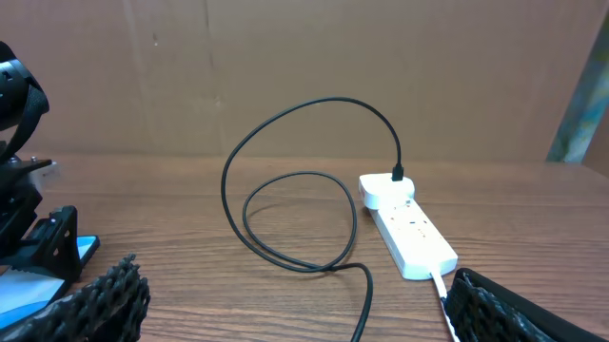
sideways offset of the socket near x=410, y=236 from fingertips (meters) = 0.13 to the right
